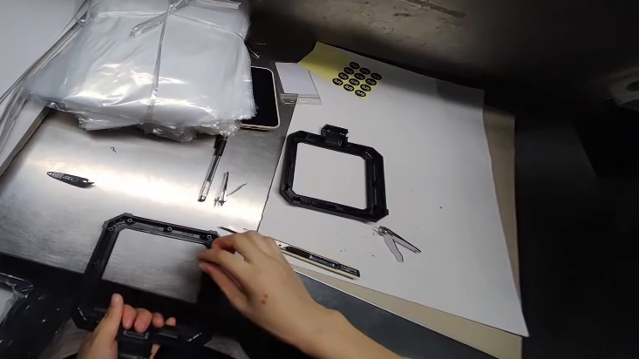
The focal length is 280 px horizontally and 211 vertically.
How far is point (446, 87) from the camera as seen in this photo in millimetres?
658

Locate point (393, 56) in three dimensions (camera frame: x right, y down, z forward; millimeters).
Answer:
(122, -286, 585)

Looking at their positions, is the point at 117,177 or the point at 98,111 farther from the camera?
the point at 117,177

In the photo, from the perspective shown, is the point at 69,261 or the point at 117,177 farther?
the point at 117,177

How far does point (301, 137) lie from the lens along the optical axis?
43.1 cm

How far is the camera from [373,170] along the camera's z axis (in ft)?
1.583

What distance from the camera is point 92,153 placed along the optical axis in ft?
0.870

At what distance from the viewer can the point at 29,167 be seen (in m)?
0.215

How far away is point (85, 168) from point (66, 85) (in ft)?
0.448

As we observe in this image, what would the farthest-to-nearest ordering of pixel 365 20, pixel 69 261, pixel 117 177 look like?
pixel 365 20, pixel 117 177, pixel 69 261

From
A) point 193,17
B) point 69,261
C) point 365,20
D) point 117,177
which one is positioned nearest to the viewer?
point 69,261

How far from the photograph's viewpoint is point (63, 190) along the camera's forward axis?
234 mm

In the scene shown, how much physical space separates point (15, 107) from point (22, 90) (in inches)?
1.17

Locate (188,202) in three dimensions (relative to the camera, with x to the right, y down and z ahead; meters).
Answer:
(-0.141, 0.043, 0.318)

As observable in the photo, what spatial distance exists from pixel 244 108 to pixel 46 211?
0.287 metres

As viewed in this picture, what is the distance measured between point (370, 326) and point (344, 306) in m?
0.035

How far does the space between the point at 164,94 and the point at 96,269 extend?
0.863 feet

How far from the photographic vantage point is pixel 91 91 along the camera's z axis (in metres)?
0.228

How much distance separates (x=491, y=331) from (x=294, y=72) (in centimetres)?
49.4

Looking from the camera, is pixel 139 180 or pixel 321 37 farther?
pixel 321 37

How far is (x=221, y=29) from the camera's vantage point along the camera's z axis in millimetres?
331

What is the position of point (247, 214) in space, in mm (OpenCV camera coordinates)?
(-78, 61, 357)

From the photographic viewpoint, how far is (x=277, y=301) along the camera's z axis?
241 mm
